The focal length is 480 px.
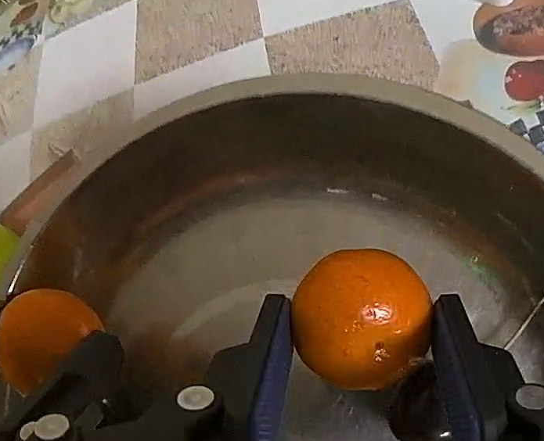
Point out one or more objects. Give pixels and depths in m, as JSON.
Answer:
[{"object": "big steel bowl", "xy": [329, 165], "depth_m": 0.163}]

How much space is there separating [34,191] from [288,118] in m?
0.143

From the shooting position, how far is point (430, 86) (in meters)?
0.171

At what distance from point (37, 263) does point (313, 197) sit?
10.9 cm

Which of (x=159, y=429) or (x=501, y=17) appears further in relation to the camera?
(x=501, y=17)

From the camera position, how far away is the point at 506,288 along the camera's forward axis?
0.138 meters

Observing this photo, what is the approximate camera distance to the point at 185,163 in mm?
171

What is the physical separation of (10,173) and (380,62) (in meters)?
0.196

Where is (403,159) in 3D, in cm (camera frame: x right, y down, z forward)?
(4.2, -1.9, 14.9)

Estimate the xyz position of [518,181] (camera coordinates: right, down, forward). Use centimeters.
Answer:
(7.0, -1.1, 12.4)

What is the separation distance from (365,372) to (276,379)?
25 millimetres

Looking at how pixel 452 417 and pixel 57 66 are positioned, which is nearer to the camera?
pixel 452 417

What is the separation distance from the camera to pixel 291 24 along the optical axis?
7.93 inches

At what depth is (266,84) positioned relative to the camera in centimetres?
15.4

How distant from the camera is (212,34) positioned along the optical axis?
214 millimetres

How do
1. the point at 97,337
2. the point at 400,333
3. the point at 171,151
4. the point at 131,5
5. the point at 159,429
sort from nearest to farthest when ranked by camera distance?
the point at 159,429
the point at 400,333
the point at 97,337
the point at 171,151
the point at 131,5

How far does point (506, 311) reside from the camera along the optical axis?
5.38 inches

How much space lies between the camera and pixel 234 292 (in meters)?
0.171
